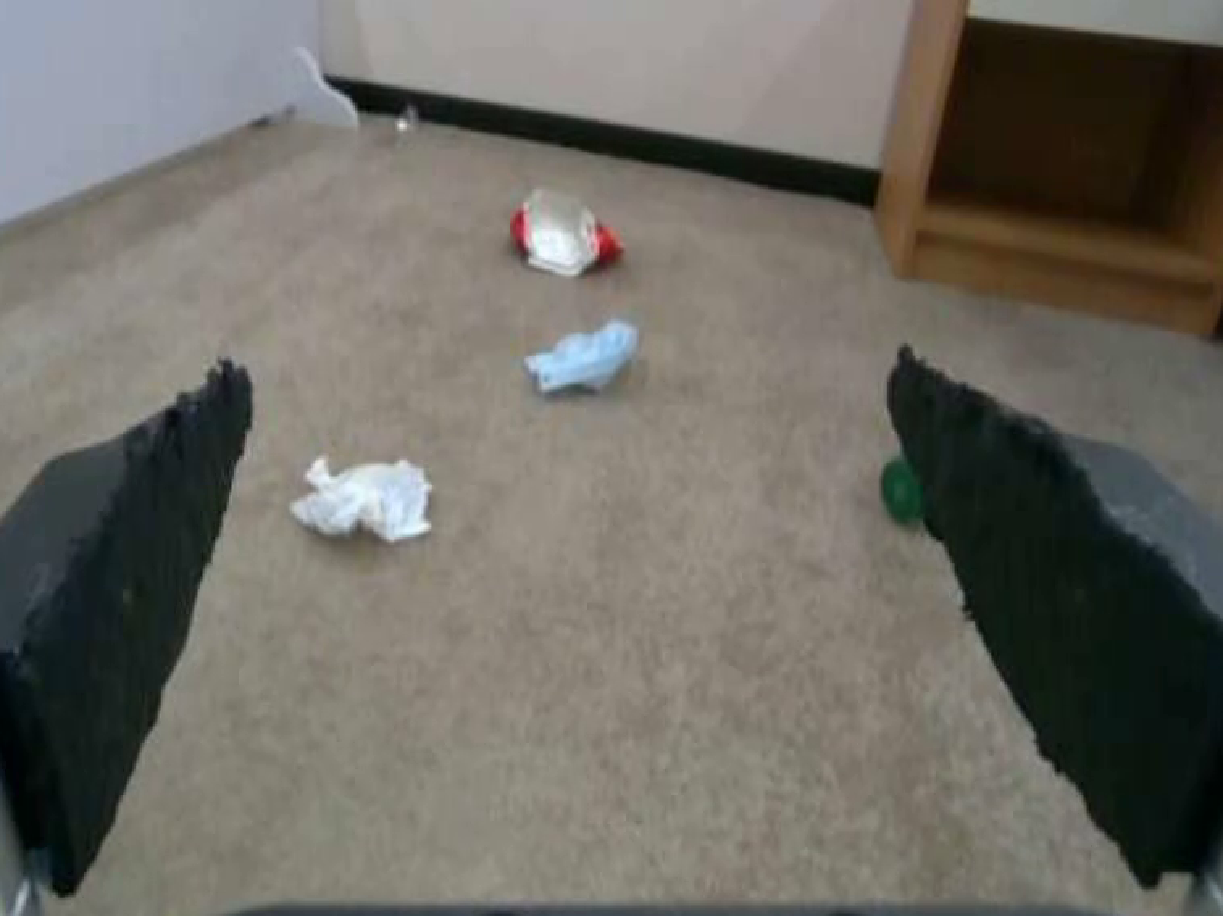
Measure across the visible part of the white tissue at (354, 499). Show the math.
Actual span ≈ 9.6 cm
Edge pixels: (304, 497), (426, 502)
Span in pixels = √((426 - 304)² + (502 - 497)²) = 122 px
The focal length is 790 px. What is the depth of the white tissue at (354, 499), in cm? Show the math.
Depth = focal length · actual span / span in pixels = 790 · 9.6 / 122 = 62.2 cm
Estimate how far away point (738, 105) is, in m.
1.45
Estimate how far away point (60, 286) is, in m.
0.91
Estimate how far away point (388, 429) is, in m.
0.73
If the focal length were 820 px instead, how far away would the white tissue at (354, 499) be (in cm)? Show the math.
Depth = focal length · actual span / span in pixels = 820 · 9.6 / 122 = 64.5 cm
